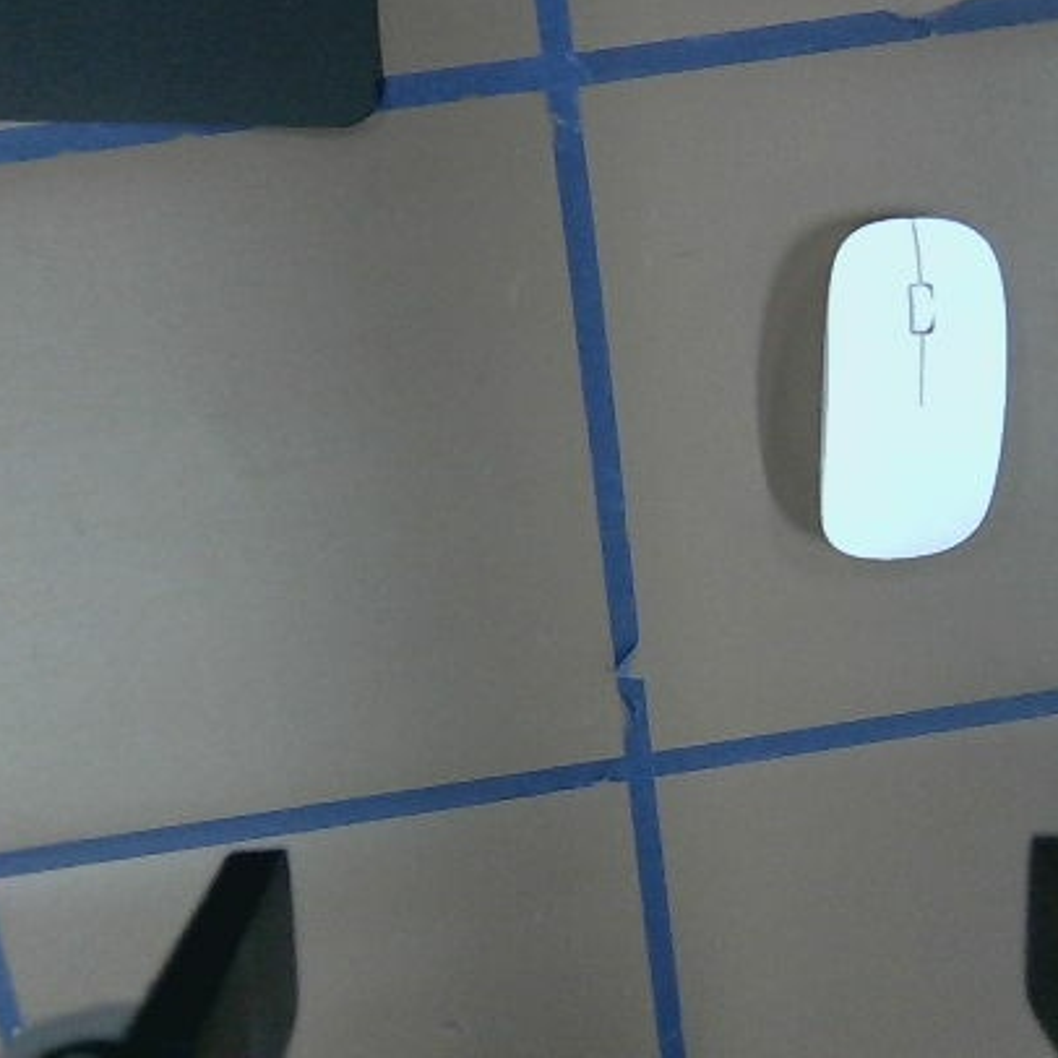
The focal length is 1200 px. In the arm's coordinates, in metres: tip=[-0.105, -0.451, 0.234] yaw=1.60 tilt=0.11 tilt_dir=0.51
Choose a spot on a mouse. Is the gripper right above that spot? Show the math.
Mouse: at (913, 314)
Going straight down, the gripper lands at: (561, 466)
Error right in the picture: about 0.109 m
Error up in the picture: about 0.050 m
Picture right, in the arm's axes = (cos(yaw), sin(yaw)) = (cos(1.60), sin(1.60)) = (-0.029, 1.000)
Picture up, in the arm's axes = (-sin(yaw), cos(yaw)) = (-1.000, -0.029)
Move = error right * picture right + error up * picture up = 0.109 * (-0.029, 1.000) + 0.050 * (-1.000, -0.029) = (-0.053, 0.108) m
Target = tip + move = (-0.105, -0.451) + (-0.053, 0.108) = (-0.158, -0.343) m
Length of the move = sqrt((-0.053)^2 + 0.108^2) = 0.120 m
Lined up (within 0.02 m)? 0.120 >= 0.02, so no
